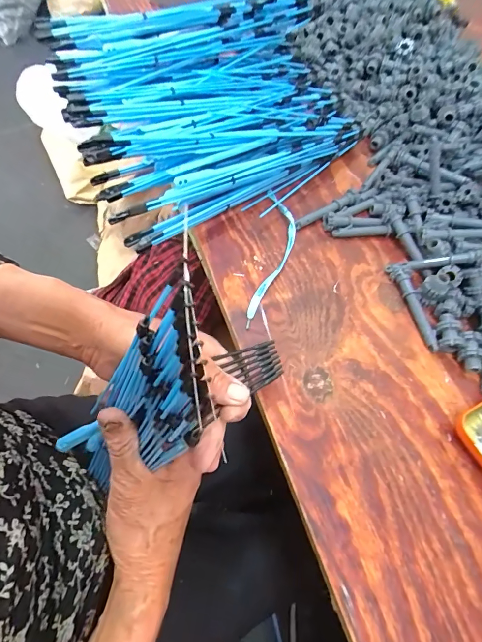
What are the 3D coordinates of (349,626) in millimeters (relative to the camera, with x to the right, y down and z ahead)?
(77, 215, 268)

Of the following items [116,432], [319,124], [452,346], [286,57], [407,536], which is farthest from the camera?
[286,57]

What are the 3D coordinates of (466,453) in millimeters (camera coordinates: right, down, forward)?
(201, 119, 339)

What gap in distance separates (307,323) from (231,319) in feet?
0.251

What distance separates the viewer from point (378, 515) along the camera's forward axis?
0.303 m

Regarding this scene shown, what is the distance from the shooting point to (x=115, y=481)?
261 millimetres

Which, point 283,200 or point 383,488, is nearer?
point 383,488

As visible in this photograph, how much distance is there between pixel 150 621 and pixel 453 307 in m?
0.381

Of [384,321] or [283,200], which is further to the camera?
[283,200]

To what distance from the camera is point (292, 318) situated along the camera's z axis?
0.385 meters

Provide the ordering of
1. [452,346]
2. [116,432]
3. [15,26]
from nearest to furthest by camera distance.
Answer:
[116,432], [452,346], [15,26]

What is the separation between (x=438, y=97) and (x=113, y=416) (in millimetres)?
614

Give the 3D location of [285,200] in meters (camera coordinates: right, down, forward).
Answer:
(0.053, -0.145, 0.457)

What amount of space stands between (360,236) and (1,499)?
1.412 ft

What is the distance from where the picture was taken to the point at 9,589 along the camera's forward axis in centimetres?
24.7

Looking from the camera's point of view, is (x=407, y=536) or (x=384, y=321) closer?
(x=407, y=536)

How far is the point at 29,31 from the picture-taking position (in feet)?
6.809

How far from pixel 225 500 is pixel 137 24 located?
61.1 cm

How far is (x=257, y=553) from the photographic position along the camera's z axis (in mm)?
514

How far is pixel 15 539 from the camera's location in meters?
0.262

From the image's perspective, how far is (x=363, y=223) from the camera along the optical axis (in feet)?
1.498

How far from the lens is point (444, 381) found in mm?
378

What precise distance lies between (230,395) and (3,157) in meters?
1.798
